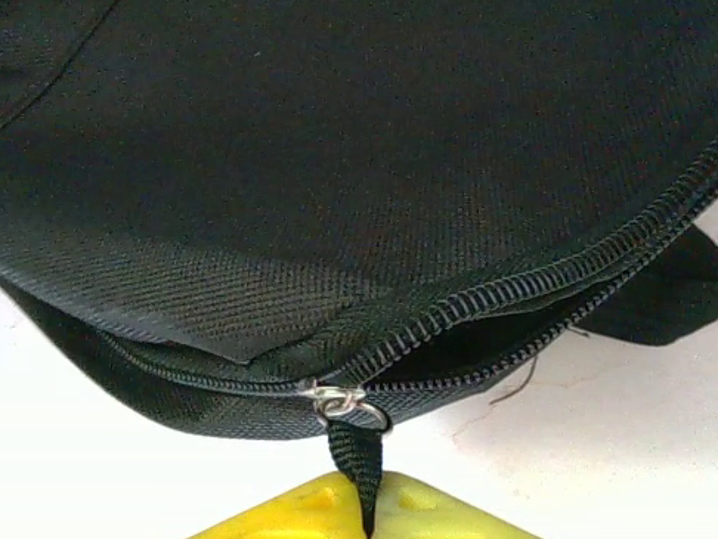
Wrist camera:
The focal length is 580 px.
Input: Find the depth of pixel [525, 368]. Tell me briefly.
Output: The z-distance from the camera to pixel [525, 368] is 21.5 centimeters.
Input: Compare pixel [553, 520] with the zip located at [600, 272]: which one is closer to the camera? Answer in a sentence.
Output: Checking pixel [553, 520] against the zip located at [600, 272], the one with less depth is the zip located at [600, 272].
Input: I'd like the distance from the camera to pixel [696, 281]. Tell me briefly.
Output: The depth of pixel [696, 281] is 18.4 centimeters.
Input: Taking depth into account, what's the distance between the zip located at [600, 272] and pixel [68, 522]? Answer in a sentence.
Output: The straight-line distance between the zip located at [600, 272] and pixel [68, 522] is 30.5 centimeters.
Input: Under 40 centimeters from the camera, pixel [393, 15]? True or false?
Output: True.
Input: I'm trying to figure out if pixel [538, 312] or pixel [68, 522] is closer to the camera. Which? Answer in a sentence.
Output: Comparing how far pixel [538, 312] and pixel [68, 522] are from the camera, the nearer is pixel [538, 312].
